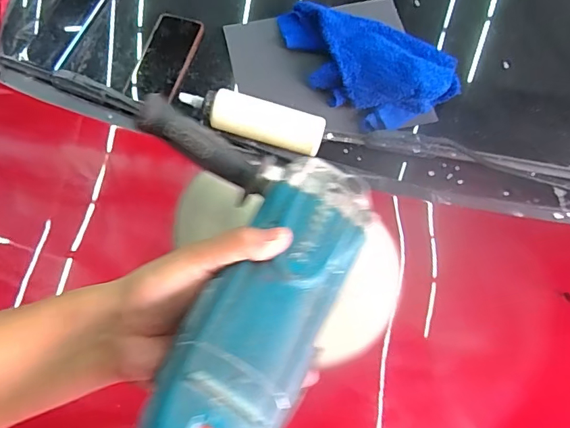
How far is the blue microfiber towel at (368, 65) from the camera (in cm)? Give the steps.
Opposite edges: (277, 17), (446, 102)
Real size across the view ≈ 28.1 cm
Apparent size = √((446 − 277)² + (102 − 17)²) = 189 px
Focal length ≈ 450 px
Depth = focal length × real size ÷ apparent size = 450 × 28.1 ÷ 189 = 66.9 cm
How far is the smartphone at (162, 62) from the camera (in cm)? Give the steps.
Opposite edges: (177, 16), (138, 101)
Real size across the view ≈ 14.4 cm
Apparent size = √((177 − 138)² + (101 − 16)²) = 94 px
Depth = focal length × real size ÷ apparent size = 450 × 14.4 ÷ 94 = 68.9 cm
